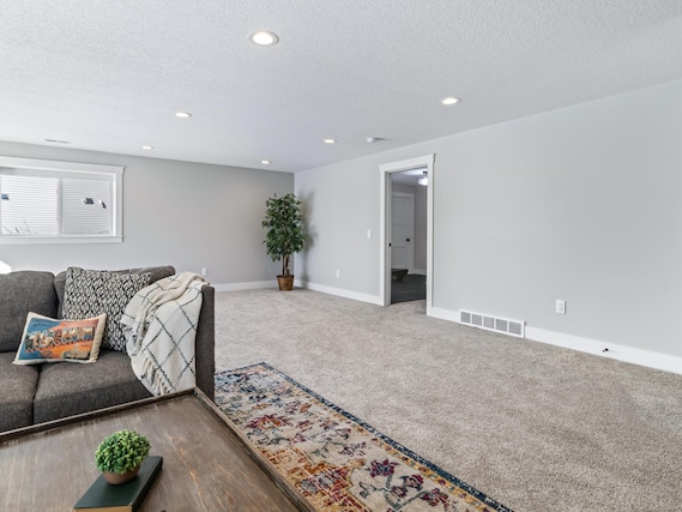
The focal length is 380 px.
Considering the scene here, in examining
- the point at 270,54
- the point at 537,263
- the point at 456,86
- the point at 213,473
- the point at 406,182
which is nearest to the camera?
the point at 213,473

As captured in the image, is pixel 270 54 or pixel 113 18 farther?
pixel 270 54

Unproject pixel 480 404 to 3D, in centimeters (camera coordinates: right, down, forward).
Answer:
(91, 97, 250)

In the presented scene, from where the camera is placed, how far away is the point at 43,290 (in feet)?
7.32

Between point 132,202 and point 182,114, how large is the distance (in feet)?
9.27

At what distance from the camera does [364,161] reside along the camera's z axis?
6082 millimetres

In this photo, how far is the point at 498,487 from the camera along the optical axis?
5.55ft

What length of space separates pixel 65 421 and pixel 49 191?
554cm

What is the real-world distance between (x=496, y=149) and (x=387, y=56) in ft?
7.14

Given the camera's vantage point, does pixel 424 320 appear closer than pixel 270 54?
No

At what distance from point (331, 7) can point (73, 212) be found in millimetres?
5424

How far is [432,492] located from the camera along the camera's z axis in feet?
5.41

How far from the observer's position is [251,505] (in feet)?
3.24

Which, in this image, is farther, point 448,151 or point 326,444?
point 448,151

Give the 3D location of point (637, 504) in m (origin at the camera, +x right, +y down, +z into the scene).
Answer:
(1.23, 1.03, 1.60)

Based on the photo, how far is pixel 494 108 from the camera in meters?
3.72

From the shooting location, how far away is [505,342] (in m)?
3.92

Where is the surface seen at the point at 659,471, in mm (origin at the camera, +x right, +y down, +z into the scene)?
(1506, 1019, 1811)

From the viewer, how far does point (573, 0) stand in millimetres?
2041

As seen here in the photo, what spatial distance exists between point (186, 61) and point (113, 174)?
13.2ft

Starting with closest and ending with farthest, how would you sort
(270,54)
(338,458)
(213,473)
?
(213,473), (338,458), (270,54)

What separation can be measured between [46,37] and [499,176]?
13.6ft

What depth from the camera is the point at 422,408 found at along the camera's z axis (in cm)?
244
